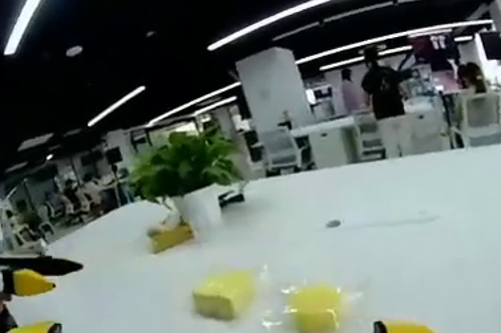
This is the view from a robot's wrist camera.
I want to know how far the flatter yellow block near 222,297 is from the camera. Use mm. -> 424
width of the plant (mm)? -> 191
In this picture, how far from the camera is the plant (mm)? -> 800
What's the as-the-crow-flies distance from the flatter yellow block near 222,297 to the plant near 181,167 (mm)? -> 467
